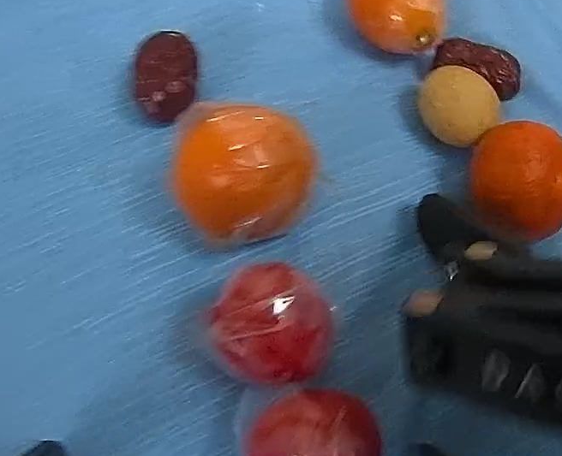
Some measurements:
**Question:** Estimate the distance that separates the spot at pixel column 472, row 197 and the spot at pixel column 108, row 83.
[A] 54.5 cm [B] 25.7 cm [C] 12.1 cm [D] 115.6 cm
**Answer:** C

**Question:** What depth would a depth sensor at the camera report for the spot at pixel column 472, row 197?
[A] 8.8 cm [B] 18.7 cm [C] 12.8 cm
**Answer:** B

**Question:** So how far away from us is the spot at pixel column 108, row 83 in this picture?
[A] 92.7 cm [B] 20.1 cm [C] 55.7 cm [D] 33.5 cm
**Answer:** B

**Question:** Depth ordering question: the spot at pixel column 523, row 139 in front of the spot at pixel column 268, row 50 relative to the camera?
[A] Yes [B] No
**Answer:** A

**Question:** I want the depth gap: how far behind the spot at pixel column 63, row 234 is the spot at pixel column 104, row 74?
[A] 12.1 cm [B] 5.9 cm [C] 2.9 cm
**Answer:** C

**Question:** Guess how far the spot at pixel column 176, row 76 is from the lens.
[A] 3.0 cm [B] 5.5 cm [C] 19.0 cm [D] 10.2 cm
**Answer:** C

